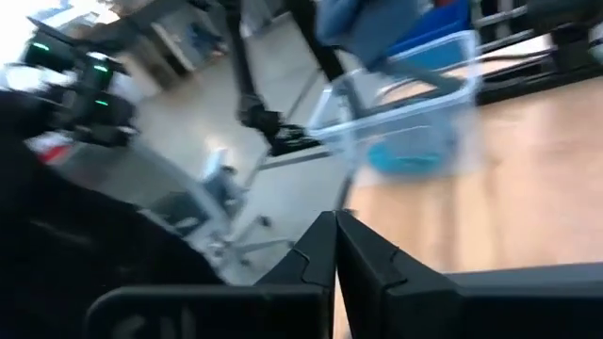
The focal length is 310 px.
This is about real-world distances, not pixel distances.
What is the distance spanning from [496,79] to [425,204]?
0.296m

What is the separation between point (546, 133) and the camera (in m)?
0.436

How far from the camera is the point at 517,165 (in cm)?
42.3

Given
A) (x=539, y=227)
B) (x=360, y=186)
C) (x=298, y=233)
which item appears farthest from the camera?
(x=298, y=233)

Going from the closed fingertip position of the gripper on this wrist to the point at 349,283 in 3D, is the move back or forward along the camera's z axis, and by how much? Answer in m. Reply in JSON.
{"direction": "back", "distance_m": 0.027}

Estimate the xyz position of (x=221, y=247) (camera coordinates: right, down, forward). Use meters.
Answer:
(-0.490, 0.458, 1.843)

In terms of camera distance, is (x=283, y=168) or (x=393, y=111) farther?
(x=283, y=168)

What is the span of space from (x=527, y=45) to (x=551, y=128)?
0.840 feet

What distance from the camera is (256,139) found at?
10.877ft

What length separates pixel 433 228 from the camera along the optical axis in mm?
422

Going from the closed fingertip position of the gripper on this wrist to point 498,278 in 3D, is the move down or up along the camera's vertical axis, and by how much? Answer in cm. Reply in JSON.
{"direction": "down", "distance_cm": 9.8}

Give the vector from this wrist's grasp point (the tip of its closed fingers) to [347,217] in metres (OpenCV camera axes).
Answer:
(0.004, -0.004, -0.011)

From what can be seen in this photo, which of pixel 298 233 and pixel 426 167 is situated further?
pixel 298 233

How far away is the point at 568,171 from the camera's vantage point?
37.8 centimetres

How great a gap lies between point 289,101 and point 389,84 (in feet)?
10.245

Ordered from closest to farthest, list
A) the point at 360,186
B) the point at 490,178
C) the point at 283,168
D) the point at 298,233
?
the point at 490,178 → the point at 360,186 → the point at 298,233 → the point at 283,168

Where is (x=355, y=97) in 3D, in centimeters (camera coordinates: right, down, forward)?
(10.6, -14.8, 60.7)

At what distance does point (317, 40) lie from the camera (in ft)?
1.840

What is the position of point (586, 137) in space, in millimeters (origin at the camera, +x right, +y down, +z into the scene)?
(376, -45, 399)

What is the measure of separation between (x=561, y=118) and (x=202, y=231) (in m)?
1.348

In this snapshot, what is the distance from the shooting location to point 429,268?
0.064 metres

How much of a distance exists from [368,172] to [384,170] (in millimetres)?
30

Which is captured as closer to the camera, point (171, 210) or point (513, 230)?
point (513, 230)

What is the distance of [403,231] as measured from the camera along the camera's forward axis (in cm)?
44.4

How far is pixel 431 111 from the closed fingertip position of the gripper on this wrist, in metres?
0.335

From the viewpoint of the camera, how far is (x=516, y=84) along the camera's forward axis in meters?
0.514

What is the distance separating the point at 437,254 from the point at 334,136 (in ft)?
0.731
